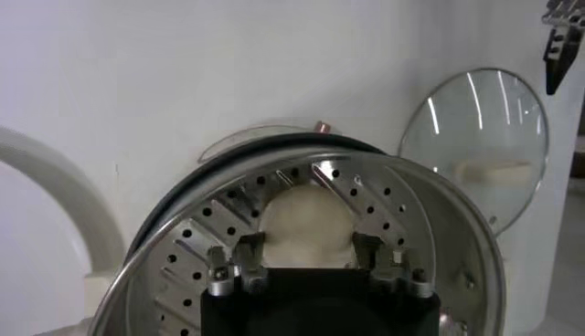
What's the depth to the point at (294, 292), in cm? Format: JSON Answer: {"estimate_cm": 14.6}
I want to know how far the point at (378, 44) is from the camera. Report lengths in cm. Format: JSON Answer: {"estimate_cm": 38.3}
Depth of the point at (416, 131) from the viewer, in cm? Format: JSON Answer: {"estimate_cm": 42.6}
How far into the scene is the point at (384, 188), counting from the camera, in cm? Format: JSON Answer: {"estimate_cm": 27.2}
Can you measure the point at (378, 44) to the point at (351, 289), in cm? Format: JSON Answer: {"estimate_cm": 33.0}
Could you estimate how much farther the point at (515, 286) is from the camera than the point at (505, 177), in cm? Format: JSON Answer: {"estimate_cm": 16.4}
